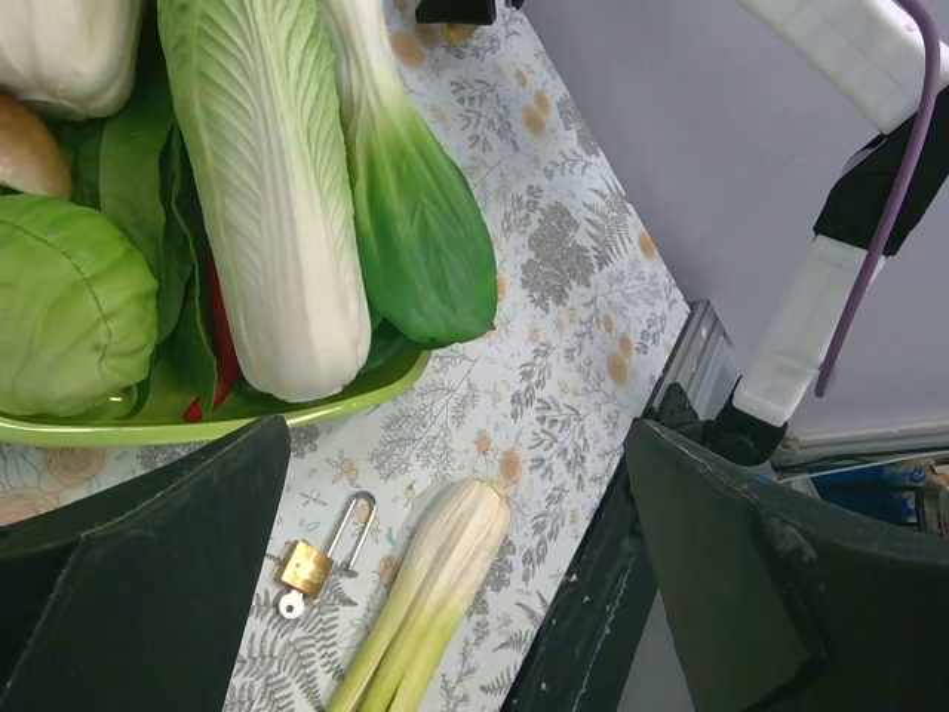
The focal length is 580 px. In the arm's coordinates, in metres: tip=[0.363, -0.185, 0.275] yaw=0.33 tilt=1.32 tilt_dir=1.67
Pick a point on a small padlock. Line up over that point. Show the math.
Small padlock: pixel (307, 567)
Spot straight below the gripper: (163, 509)
Error right in the picture ≈ 0.088 m
Error up in the picture ≈ -0.029 m
Picture right, in the arm's axes = (cos(yaw), sin(yaw)) = (cos(0.33), sin(0.33)) = (0.946, 0.324)
Picture up, in the arm's axes = (-sin(yaw), cos(yaw)) = (-0.324, 0.946)
Move = error right × picture right + error up × picture up = 0.088 × (0.946, 0.324) + (-0.029) × (-0.324, 0.946) = (0.093, 0.001) m
New position = tip + move = (0.363, -0.185) + (0.093, 0.001) = (0.456, -0.184) m
Distance to move = √(0.093² + 0.001²) = 0.093 m
Already lined up (within 0.02 m)? 0.093 ≥ 0.02, so no
